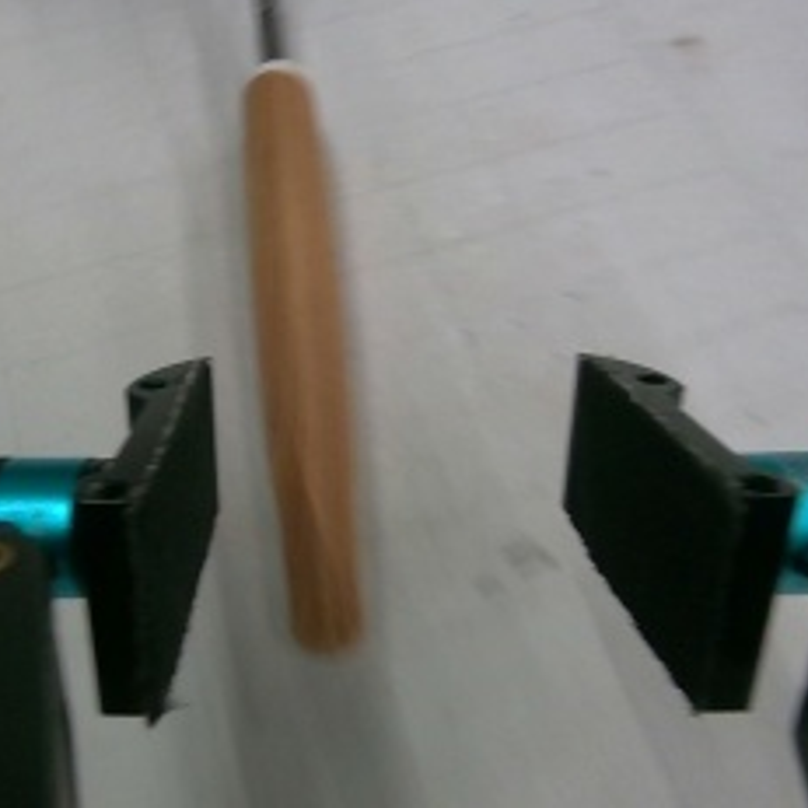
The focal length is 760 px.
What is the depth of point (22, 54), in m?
0.204
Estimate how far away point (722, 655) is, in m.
0.073
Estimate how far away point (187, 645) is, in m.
0.136
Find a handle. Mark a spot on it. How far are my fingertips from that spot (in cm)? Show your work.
Where the fingertips would meet: pixel (373, 432), depth ≈ 11.2 cm
Handle: pixel (302, 372), depth ≈ 13.8 cm
Ahead = object depth − fingertip depth = 13.8 − 11.2 = 2.6 cm
Right of the fingertips ≈ -1.1 cm
Down from the fingertips ≈ -0.9 cm
Distance = √(ahead² + right² + down²) = √(2.6² + (-1.1)² + (-0.9)²) = 3.0 cm
